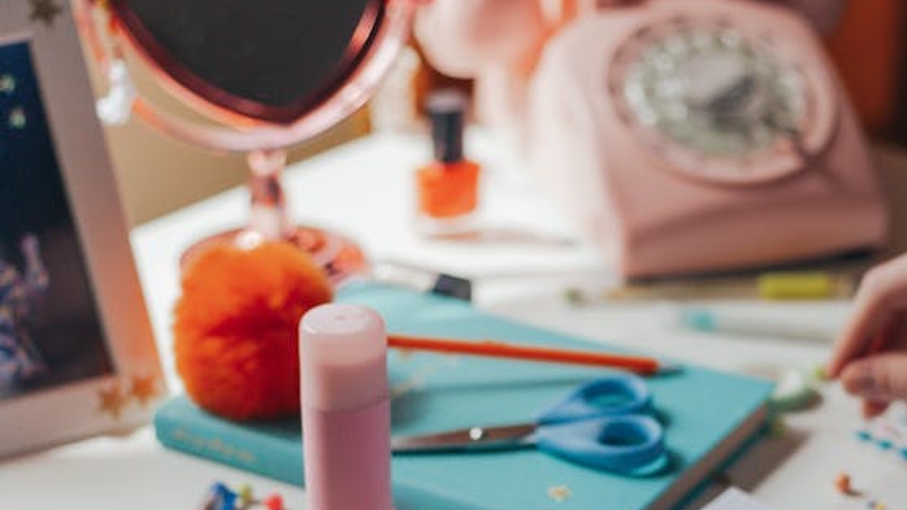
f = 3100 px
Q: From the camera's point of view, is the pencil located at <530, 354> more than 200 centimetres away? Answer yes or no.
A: no
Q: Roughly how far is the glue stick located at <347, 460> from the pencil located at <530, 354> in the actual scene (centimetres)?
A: 16.6
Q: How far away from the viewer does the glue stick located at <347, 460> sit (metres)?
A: 0.960
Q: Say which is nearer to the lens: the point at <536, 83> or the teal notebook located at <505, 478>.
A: teal notebook located at <505, 478>
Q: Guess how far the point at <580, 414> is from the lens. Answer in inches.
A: 42.2
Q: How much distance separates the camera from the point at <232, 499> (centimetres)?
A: 105.4
